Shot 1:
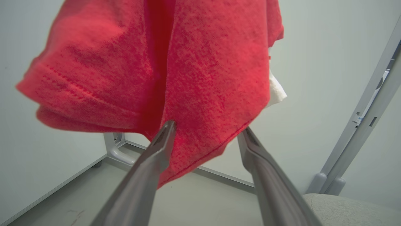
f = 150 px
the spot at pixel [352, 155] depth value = 0.534 m.
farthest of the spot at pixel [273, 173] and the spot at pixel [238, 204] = The spot at pixel [238, 204].
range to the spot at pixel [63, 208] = 0.562 m.
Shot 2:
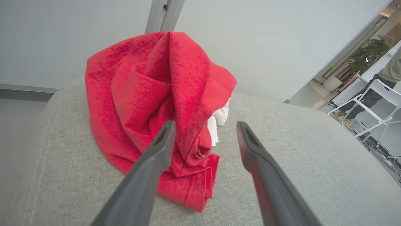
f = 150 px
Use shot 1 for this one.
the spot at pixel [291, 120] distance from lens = 0.565 m.
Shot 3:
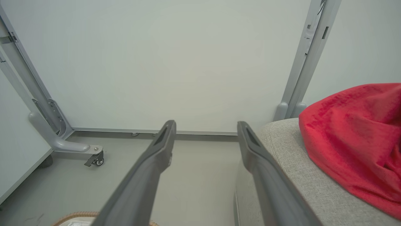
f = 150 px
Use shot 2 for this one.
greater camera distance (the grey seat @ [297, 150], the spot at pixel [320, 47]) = The spot at pixel [320, 47].
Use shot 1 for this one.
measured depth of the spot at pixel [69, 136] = 0.553 m.
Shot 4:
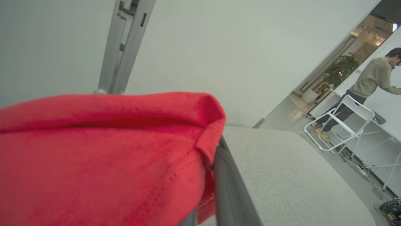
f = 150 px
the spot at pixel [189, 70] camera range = 0.567 m.
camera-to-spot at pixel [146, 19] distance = 0.408 m.
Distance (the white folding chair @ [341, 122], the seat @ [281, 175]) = 2.610 m.
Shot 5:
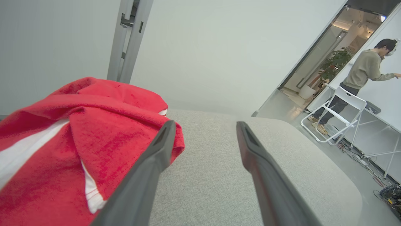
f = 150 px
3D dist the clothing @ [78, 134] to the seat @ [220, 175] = 0.256 m.
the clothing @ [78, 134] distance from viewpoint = 0.133 m.
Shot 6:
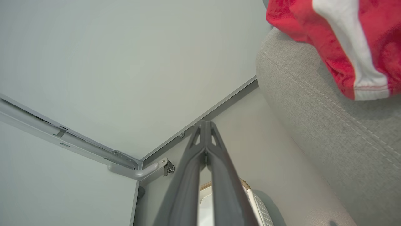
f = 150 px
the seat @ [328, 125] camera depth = 0.181 m.
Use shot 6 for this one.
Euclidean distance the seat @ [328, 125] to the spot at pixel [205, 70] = 0.512 m.
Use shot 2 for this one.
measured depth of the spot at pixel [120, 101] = 0.142 m.
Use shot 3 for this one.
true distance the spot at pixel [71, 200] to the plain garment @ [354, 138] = 0.787 m.
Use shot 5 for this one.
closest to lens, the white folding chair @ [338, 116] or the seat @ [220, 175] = The seat.
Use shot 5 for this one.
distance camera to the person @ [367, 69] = 2.022 m.
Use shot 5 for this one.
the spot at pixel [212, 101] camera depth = 0.883 m.
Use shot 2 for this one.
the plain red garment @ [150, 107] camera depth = 0.137 m.
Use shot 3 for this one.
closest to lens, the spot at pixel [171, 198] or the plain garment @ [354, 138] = The plain garment @ [354, 138].
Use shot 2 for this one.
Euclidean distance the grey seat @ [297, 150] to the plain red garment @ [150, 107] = 0.304 m.
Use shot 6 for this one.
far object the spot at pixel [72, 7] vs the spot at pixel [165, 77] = The spot at pixel [165, 77].
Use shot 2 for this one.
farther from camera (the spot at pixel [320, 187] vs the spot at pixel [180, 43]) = The spot at pixel [320, 187].
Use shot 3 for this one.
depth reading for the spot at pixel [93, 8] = 0.442 m.
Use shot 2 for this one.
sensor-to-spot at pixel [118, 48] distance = 0.176 m.
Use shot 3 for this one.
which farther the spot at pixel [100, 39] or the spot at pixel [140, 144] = The spot at pixel [140, 144].
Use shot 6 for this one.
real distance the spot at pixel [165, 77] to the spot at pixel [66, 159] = 0.514 m.
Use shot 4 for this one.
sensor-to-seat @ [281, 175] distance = 0.404 m.
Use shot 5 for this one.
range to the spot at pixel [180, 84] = 0.712 m.
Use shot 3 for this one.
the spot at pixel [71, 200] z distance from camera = 0.524 m.
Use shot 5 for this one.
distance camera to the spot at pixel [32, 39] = 0.396 m.
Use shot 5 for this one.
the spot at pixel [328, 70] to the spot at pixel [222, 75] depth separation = 2.901 m.
